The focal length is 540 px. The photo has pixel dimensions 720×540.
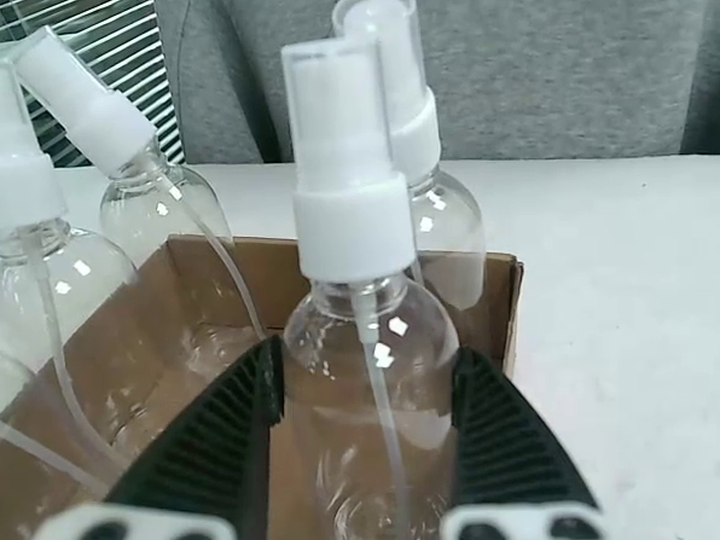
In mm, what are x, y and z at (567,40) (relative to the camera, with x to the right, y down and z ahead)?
(136, -150, 357)

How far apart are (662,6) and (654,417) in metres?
0.268

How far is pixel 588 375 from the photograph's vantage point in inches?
8.51

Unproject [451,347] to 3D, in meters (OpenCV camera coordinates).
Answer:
(0.022, 0.018, 0.129)

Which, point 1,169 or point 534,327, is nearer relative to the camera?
point 1,169

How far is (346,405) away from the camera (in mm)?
122

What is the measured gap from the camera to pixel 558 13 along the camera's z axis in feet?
1.140

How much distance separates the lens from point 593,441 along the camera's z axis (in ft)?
0.638

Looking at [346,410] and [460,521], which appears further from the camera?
[346,410]

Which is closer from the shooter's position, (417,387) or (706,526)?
(417,387)

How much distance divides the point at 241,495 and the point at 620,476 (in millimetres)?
147

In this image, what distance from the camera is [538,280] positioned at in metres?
0.264

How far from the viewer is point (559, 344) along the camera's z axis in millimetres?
230

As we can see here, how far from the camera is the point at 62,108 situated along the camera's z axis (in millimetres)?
179

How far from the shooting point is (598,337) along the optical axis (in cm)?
23.0

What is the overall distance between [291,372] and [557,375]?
5.24 inches

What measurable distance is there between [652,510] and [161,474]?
6.25 inches
